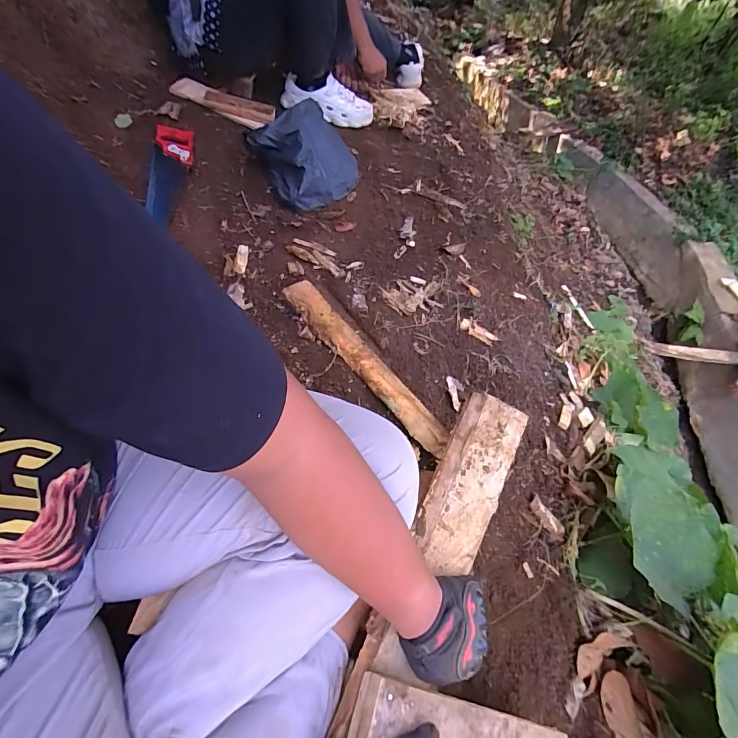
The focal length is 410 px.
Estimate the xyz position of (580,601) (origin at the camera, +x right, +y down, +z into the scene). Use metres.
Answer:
(0.333, 0.367, 0.648)

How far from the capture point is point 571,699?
59.2cm

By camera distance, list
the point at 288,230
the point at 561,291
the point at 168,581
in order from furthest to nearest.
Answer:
the point at 561,291 > the point at 288,230 > the point at 168,581

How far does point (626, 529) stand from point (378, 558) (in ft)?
1.893

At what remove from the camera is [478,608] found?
0.453 meters

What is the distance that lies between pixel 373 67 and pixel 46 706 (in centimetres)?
152.2

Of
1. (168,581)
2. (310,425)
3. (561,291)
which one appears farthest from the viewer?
(561,291)

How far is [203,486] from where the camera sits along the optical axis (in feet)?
1.284

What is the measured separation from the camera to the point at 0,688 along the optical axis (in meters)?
0.331

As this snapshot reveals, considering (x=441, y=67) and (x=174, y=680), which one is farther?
(x=441, y=67)

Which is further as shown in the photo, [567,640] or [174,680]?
[567,640]

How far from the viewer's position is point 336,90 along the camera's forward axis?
4.065ft

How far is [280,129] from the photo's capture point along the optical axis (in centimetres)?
95.0

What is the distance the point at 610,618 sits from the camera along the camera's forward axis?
0.639 m

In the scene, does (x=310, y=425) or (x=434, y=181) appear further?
(x=434, y=181)

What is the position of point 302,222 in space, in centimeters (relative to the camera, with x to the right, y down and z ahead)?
(-16.0, -35.0, 98.5)

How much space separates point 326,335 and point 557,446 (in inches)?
20.87

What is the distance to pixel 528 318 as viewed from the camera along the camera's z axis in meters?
1.102

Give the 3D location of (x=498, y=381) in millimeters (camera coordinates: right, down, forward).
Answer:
(276, 27, 878)

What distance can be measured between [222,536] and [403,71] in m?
1.742

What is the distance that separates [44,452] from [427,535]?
1.343 feet

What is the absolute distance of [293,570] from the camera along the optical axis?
1.266ft

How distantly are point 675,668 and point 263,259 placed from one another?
1.016m
